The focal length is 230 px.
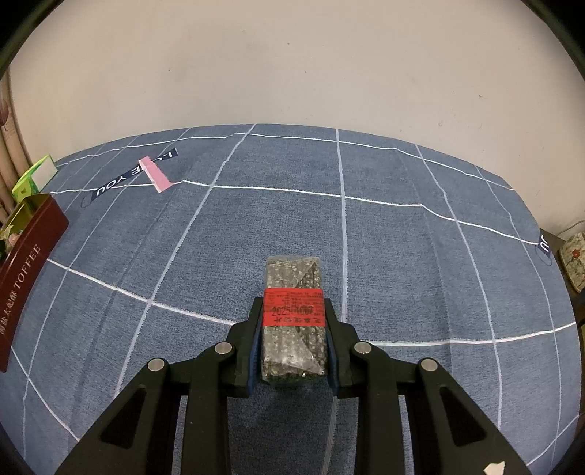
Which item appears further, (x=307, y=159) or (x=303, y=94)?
(x=303, y=94)

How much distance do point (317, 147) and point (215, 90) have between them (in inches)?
7.70

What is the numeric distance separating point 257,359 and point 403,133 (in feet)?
1.15

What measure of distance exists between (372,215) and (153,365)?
0.595 feet

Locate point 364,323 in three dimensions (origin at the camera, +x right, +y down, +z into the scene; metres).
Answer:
(0.043, 0.044, 0.123)

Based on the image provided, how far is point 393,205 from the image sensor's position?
0.625 ft

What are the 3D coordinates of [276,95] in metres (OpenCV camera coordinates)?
(-0.022, -0.225, 0.275)

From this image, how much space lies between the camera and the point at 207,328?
12.0 cm

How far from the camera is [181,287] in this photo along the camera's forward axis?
0.14 m

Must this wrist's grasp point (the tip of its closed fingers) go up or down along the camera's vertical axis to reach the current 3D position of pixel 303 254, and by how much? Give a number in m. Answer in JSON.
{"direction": "up", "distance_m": 0.032}

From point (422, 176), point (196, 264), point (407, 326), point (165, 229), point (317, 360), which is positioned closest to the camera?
point (317, 360)

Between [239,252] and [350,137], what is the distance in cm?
23.6

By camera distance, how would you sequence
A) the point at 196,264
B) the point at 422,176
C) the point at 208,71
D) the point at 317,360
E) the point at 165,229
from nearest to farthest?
the point at 317,360 → the point at 196,264 → the point at 165,229 → the point at 422,176 → the point at 208,71

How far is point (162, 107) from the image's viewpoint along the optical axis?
0.30 metres

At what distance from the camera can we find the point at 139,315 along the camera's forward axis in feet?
0.40

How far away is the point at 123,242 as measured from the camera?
15.9 centimetres

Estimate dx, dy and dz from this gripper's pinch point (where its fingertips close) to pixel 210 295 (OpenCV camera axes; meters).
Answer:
(-0.052, -0.007, 0.005)

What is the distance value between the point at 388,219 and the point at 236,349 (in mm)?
159

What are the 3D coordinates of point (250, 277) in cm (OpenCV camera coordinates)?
(-2.6, 1.9, 14.3)

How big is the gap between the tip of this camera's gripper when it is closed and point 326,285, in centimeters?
2.7

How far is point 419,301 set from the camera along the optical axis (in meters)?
0.13

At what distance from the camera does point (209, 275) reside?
14.3 centimetres

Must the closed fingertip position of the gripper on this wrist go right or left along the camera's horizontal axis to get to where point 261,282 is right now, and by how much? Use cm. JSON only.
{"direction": "left", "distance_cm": 2.0}

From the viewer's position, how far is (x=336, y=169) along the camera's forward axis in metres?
0.22

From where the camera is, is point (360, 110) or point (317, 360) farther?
point (360, 110)

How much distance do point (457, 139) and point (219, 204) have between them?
0.36 m

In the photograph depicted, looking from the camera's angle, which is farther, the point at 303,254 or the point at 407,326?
the point at 303,254
